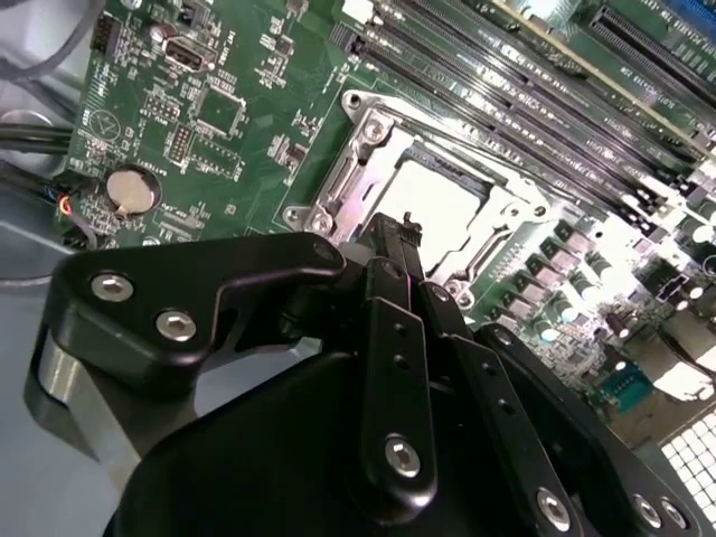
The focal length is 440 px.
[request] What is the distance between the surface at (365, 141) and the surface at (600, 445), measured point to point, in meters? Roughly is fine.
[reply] 0.13
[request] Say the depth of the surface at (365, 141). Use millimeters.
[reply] 176
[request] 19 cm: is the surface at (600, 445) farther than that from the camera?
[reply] no
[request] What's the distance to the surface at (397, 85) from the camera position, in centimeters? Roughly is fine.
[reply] 17
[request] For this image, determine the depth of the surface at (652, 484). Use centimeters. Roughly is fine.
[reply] 8
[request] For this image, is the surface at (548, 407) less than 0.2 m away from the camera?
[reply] yes
